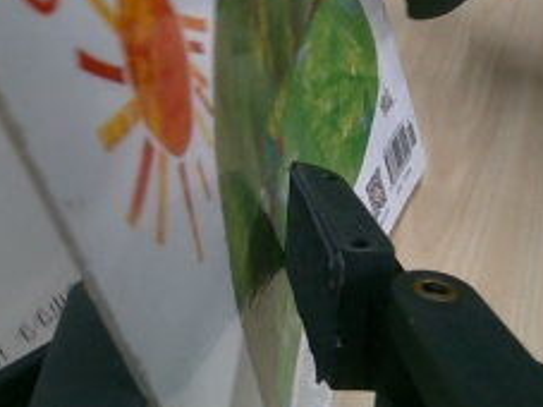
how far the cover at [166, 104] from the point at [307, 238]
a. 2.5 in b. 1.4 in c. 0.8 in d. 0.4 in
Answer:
b
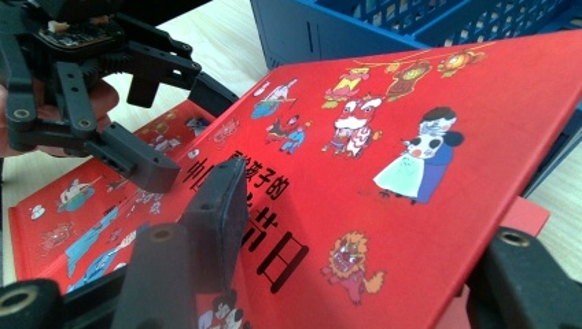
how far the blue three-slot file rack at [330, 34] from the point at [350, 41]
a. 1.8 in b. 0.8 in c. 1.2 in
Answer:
b
